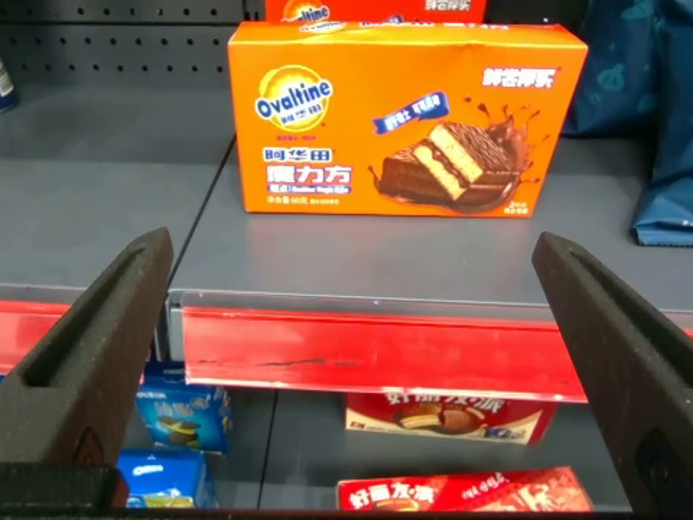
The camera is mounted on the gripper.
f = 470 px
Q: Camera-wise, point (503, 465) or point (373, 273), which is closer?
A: point (373, 273)
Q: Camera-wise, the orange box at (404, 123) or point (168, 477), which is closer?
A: orange box at (404, 123)
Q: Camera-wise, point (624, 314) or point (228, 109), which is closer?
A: point (624, 314)
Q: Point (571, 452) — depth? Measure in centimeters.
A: 64.5
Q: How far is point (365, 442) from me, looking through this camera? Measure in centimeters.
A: 64.2
